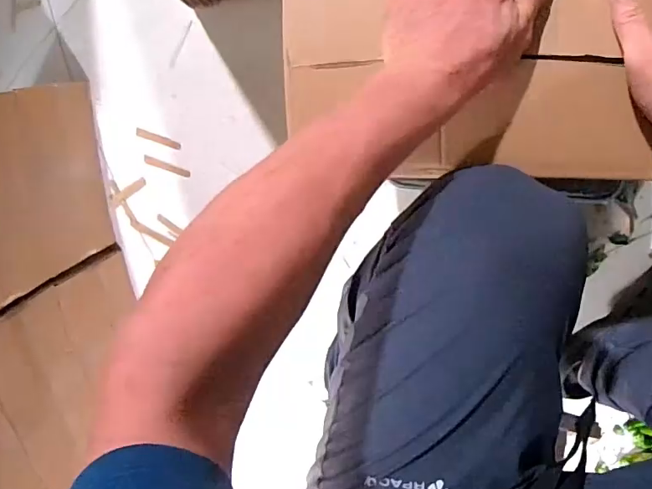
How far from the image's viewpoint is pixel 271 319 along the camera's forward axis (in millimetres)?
255

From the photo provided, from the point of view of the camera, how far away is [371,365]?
1.139 feet

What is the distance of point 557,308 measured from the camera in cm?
31.0

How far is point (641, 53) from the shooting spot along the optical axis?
0.904ft

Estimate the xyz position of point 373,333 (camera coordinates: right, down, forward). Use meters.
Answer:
(0.031, 0.060, 0.348)

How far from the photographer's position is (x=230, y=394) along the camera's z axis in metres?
0.232

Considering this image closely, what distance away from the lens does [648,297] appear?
589 mm

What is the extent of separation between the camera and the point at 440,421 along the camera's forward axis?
0.320 metres

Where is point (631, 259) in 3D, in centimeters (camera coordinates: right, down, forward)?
(42.8, 2.1, 63.2)

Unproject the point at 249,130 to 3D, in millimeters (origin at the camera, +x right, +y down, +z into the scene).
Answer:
(-120, -165, 751)

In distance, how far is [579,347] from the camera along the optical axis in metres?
0.632

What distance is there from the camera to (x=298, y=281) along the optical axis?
0.875 ft
